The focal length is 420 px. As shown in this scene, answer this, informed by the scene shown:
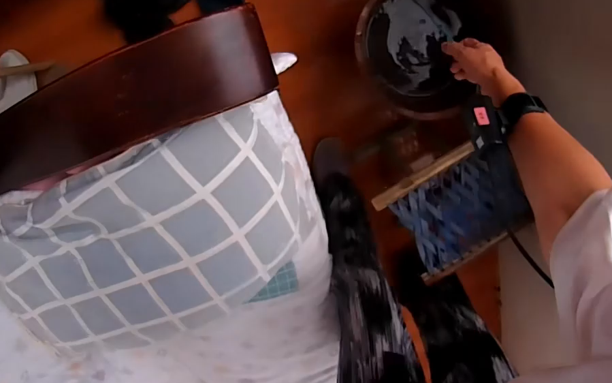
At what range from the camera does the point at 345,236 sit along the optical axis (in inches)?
32.90

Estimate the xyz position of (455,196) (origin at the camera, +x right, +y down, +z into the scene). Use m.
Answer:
(0.293, 0.009, 0.788)

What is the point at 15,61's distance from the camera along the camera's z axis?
0.86 metres

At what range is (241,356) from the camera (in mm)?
759

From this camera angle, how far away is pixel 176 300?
56.7 cm

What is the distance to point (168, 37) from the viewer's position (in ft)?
1.29

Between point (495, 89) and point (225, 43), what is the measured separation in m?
0.31

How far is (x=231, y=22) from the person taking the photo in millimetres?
409

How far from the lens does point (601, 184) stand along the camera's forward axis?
0.29 metres

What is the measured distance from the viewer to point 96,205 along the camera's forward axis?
48.1 cm

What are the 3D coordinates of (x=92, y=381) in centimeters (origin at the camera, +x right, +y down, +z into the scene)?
(-42.2, 36.5, 68.3)

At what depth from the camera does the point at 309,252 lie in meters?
0.74

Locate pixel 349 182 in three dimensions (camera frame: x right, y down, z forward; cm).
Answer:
(10.6, -2.3, 102.0)
